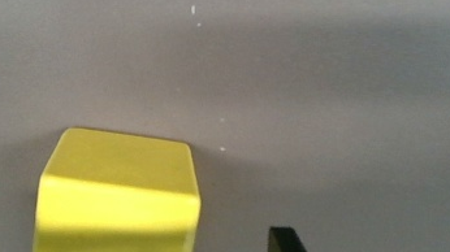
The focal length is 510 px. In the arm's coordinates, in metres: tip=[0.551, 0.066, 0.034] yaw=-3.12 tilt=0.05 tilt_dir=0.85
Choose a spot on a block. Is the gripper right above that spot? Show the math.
Block: pixel (116, 231)
Where the gripper would land: (124, 239)
Error right in the picture ≈ -0.002 m
Error up in the picture ≈ 0.006 m
Picture right, in the arm's axes = (cos(yaw), sin(yaw)) = (cos(-3.12), sin(-3.12)) = (-1.000, -0.022)
Picture up, in the arm's axes = (-sin(yaw), cos(yaw)) = (0.022, -1.000)
Move = error right × picture right + error up × picture up = -0.002 × (-1.000, -0.022) + 0.006 × (0.022, -1.000) = (0.002, -0.006) m
Target = tip + move = (0.551, 0.066) + (0.002, -0.006) = (0.553, 0.060) m
Length of the move = √(0.002² + (-0.006)²) = 0.006 m
Lined up (within 0.02 m)? 0.006 < 0.02, so yes
